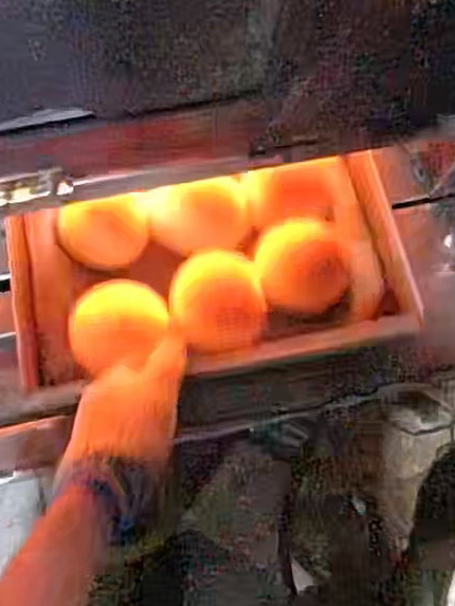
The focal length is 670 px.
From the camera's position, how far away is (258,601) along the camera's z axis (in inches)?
52.28

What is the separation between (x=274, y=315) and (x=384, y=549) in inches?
34.06

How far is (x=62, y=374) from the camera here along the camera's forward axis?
76.2 centimetres

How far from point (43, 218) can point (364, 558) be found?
1010mm

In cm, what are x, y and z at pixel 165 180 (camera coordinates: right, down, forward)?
(-5.7, -11.3, 60.7)

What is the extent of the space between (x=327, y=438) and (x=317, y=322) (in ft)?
2.414

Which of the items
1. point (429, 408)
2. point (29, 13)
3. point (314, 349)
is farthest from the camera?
point (429, 408)

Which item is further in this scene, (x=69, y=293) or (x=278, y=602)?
(x=278, y=602)

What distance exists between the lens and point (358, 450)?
144.2 cm

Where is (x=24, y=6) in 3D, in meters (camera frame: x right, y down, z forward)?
(-0.169, -0.247, 0.544)

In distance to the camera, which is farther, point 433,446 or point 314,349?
point 433,446

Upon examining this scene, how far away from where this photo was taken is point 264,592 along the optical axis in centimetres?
133.6

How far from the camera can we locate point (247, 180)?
77.0 centimetres

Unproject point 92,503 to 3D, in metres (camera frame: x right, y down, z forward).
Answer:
(-0.103, 0.153, 0.513)

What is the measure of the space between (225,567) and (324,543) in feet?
0.677

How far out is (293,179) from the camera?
2.538 ft

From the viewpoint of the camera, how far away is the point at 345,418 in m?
1.449

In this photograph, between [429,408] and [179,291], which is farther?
[429,408]

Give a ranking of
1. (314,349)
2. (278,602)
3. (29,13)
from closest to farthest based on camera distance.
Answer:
(29,13) → (314,349) → (278,602)

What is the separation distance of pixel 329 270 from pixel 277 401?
715 mm

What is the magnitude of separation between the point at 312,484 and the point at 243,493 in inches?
5.69

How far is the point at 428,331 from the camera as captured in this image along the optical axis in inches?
58.62

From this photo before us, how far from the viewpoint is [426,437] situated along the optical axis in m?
1.470
